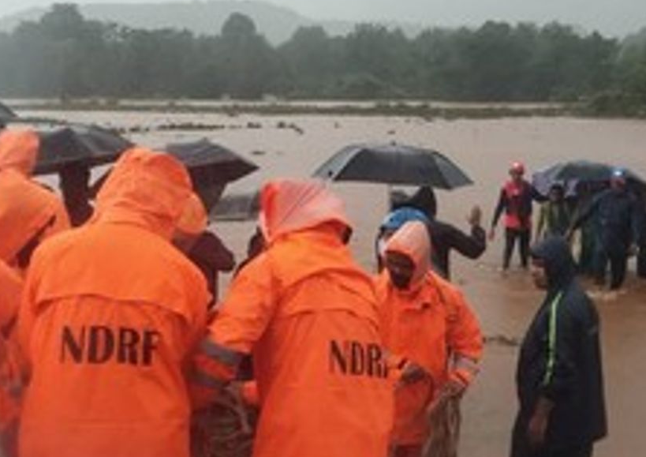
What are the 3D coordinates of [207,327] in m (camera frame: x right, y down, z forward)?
(-0.33, 0.29, 3.36)

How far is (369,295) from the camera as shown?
364 cm

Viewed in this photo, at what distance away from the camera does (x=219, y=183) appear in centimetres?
504

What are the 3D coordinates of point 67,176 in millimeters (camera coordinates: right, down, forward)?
(-1338, -272, 6172)

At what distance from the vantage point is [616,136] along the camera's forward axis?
43.7 meters

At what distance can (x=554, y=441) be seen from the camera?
493 cm

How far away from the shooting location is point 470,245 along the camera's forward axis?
636 centimetres

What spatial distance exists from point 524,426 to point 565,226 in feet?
29.6

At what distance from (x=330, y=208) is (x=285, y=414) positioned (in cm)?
68

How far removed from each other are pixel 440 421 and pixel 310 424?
4.10ft

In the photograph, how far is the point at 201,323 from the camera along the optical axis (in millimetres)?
3335

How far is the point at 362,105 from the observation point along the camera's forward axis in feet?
235

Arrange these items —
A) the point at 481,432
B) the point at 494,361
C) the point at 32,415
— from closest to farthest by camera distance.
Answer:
1. the point at 32,415
2. the point at 481,432
3. the point at 494,361

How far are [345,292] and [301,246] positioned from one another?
0.64 ft

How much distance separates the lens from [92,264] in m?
3.17

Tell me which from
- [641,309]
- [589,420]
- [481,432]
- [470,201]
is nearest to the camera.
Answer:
[589,420]

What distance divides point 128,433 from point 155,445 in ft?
0.27

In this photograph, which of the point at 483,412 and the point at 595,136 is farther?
the point at 595,136

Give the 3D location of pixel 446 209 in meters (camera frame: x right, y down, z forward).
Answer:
(2.41, -0.37, 22.59)

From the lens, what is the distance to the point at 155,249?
3257 millimetres

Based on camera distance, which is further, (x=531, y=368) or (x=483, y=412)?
(x=483, y=412)

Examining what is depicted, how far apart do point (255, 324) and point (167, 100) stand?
3056 inches

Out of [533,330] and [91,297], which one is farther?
[533,330]
